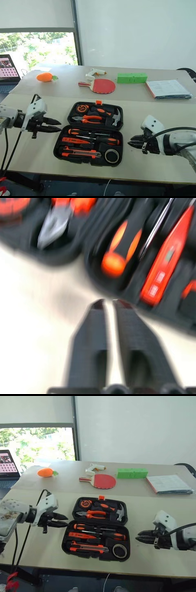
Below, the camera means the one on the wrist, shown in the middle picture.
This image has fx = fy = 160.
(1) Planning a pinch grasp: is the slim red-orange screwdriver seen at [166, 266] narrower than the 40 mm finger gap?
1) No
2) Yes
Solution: 2
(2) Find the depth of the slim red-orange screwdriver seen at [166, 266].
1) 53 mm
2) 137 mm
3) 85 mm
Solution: 2
